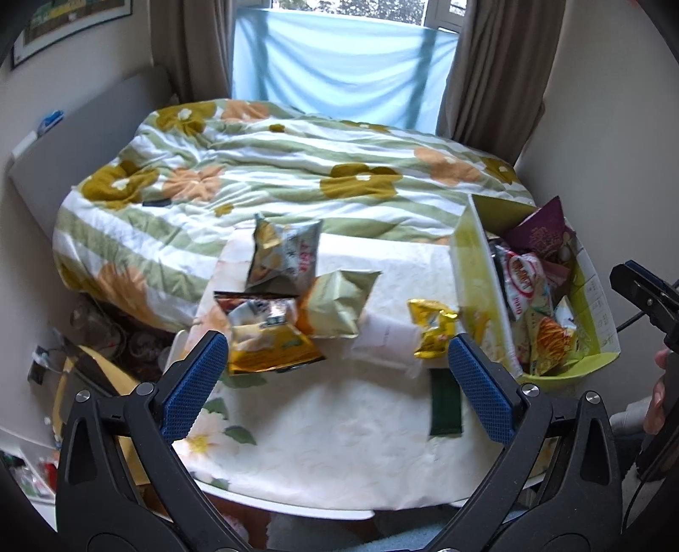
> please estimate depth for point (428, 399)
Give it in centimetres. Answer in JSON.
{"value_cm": 29.8}
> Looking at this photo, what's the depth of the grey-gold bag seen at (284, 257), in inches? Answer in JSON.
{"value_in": 13.6}
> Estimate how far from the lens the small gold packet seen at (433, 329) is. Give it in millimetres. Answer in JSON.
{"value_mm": 316}
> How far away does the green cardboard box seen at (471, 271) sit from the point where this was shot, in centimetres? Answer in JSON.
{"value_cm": 35.4}
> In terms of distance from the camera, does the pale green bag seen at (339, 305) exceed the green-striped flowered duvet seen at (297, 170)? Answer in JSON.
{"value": false}
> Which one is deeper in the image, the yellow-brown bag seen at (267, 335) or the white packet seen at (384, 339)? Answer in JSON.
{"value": "white packet"}
